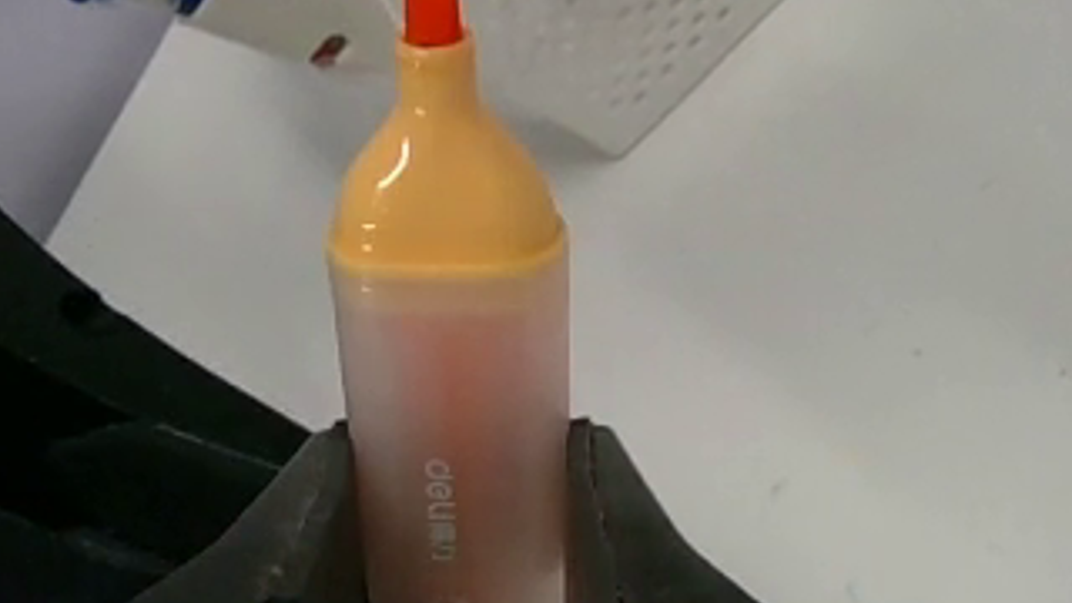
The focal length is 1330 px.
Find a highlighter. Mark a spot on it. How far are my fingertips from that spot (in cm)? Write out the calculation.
Where the fingertips would meet: pixel (469, 459), depth ≈ 14.9 cm
Highlighter: pixel (447, 229), depth ≈ 12.3 cm
Forward = object depth - fingertip depth = 12.3 - 14.9 = -2.6 cm
Right of the fingertips ≈ -0.1 cm
Down from the fingertips ≈ -2.5 cm
Total distance = √(forward² + right² + down²) = √((-2.6)² + (-0.1)² + (-2.5)²) = 3.6 cm
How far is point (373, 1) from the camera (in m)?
0.39
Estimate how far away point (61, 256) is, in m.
0.67
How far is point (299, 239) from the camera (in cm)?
54.0
